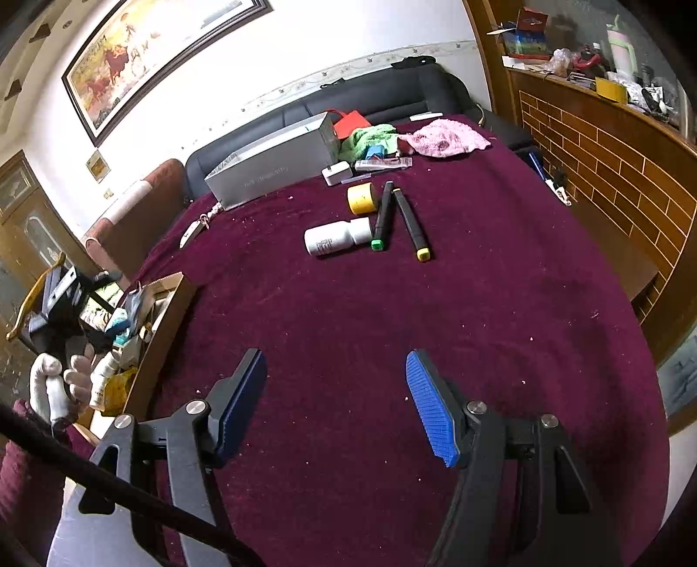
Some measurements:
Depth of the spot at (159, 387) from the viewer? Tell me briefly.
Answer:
It's roughly 283 mm from the lens.
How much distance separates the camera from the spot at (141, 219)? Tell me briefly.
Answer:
Roughly 1318 mm.
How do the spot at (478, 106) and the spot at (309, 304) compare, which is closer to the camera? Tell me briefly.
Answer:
The spot at (309, 304) is nearer the lens.
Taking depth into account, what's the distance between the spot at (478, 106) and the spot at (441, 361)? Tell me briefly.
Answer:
Best guess: 1552 mm.
